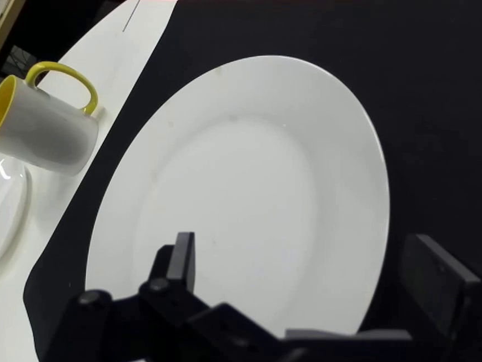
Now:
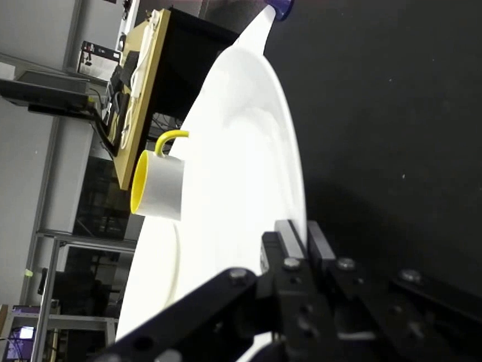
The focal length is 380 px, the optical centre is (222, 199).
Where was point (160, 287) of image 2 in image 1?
out of view
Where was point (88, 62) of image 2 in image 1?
out of view
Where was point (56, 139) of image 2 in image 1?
out of view
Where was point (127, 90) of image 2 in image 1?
out of view
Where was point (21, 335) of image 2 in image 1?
out of view
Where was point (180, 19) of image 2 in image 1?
out of view
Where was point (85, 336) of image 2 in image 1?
out of view
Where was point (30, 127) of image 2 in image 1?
out of view
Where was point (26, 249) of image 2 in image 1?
out of view
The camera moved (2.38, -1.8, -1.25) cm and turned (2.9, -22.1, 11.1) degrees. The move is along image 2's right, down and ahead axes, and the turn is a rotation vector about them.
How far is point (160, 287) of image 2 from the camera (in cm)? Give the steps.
Match in image 1: out of view, so can't triangulate
Depth by eye ~ 63.9 cm
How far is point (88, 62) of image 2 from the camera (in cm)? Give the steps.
Match in image 1: out of view, so can't triangulate
Depth by eye ~ 248.1 cm
